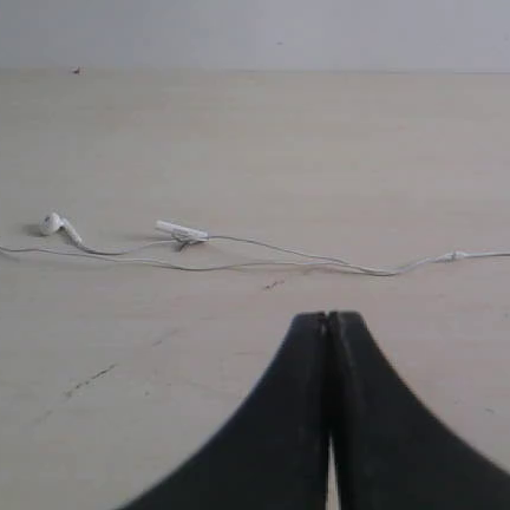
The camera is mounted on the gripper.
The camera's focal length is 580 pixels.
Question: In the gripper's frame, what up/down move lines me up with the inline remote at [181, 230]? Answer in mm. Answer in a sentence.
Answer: Move the gripper 98 millimeters down.

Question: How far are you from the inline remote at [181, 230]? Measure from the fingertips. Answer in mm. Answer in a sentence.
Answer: Distance is 322 millimeters.

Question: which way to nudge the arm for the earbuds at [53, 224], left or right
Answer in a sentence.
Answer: I'd say left.

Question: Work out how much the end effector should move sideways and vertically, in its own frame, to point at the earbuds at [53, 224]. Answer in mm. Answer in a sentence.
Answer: Shift 196 millimeters left and 94 millimeters down.

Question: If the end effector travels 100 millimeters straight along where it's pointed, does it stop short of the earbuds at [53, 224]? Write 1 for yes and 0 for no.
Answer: 1

